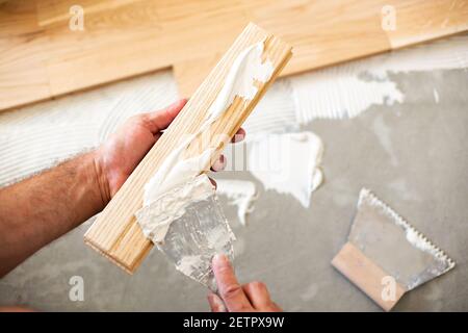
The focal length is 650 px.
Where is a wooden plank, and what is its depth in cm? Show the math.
Pixel: (192, 116)
Endpoints: (101, 251), (269, 34)
Size in pixels = √((269 - 101)² + (251 - 34)²) = 274 px
Real size ≈ 32.7 cm
Distance from the camera = focal length · real size / size in pixels = 650 · 32.7 / 274 = 77.6 cm
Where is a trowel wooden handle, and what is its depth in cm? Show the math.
Pixel: (368, 276)
Endpoints: (339, 252), (397, 301)
Size in pixels = √((397 - 339)² + (301 - 252)²) = 76 px
Real size ≈ 11.3 cm
Distance from the camera = focal length · real size / size in pixels = 650 · 11.3 / 76 = 96.6 cm
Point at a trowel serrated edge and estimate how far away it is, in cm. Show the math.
Pixel: (407, 228)
Endpoints: (361, 189), (453, 266)
Size in pixels = √((453 - 361)² + (266 - 189)²) = 120 px
Real size ≈ 18.3 cm
Distance from the camera = focal length · real size / size in pixels = 650 · 18.3 / 120 = 99.1 cm
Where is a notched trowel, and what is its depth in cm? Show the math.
Pixel: (387, 253)
Endpoints: (353, 223), (422, 283)
Size in pixels = √((422 - 353)² + (283 - 223)²) = 91 px
Real size ≈ 13.9 cm
Distance from the camera = focal length · real size / size in pixels = 650 · 13.9 / 91 = 99.3 cm
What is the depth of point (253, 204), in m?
1.000
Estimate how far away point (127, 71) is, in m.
1.046
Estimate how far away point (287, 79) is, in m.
1.061
